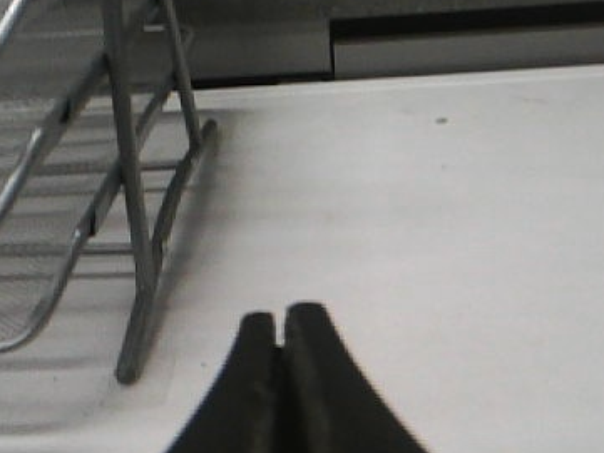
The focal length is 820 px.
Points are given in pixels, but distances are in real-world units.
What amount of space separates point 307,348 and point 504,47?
0.62 meters

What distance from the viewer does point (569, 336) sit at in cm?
40.4

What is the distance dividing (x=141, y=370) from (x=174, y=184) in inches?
5.90

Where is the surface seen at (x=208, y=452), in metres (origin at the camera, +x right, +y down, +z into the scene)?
(-0.009, 0.021, 0.079)

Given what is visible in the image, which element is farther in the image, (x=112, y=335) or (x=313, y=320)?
(x=112, y=335)

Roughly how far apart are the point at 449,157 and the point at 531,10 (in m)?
0.18

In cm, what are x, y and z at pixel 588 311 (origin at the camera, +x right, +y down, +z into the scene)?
(14.0, 4.1, 41.8)

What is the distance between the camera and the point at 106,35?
1.311 ft

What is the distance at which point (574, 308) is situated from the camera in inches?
16.61

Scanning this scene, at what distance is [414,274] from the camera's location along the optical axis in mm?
456

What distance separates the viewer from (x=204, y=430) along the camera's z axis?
0.08m

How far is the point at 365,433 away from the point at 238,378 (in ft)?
0.06

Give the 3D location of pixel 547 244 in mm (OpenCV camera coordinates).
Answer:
(137, 10, 470)

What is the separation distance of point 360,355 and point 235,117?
293 mm

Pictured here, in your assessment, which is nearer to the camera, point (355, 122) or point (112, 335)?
point (112, 335)

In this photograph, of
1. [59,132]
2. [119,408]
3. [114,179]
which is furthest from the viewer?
[114,179]

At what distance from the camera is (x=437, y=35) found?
67.1 cm

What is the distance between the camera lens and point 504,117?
23.90 inches

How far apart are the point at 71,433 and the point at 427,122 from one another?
0.35m

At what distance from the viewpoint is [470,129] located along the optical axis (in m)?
0.60

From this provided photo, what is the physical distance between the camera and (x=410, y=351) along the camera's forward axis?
40.4cm

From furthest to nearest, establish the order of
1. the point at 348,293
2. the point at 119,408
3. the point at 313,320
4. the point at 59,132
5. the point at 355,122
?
the point at 355,122 > the point at 348,293 > the point at 119,408 > the point at 59,132 > the point at 313,320

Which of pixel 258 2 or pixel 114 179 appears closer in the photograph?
pixel 114 179
